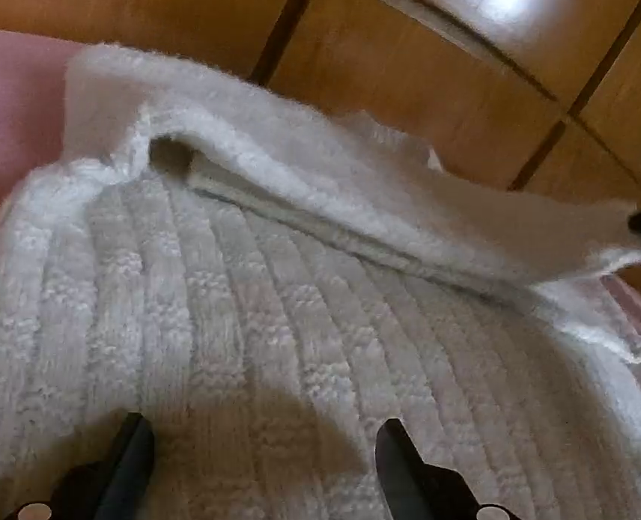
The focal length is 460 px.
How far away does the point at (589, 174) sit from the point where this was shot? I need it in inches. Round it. Approx. 24 inches
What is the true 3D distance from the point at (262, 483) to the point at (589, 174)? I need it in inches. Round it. Approx. 27 inches
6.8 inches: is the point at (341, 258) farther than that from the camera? Yes
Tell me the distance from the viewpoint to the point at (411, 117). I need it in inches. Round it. Approx. 20 inches
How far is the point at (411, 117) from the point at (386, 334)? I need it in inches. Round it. Approx. 15 inches
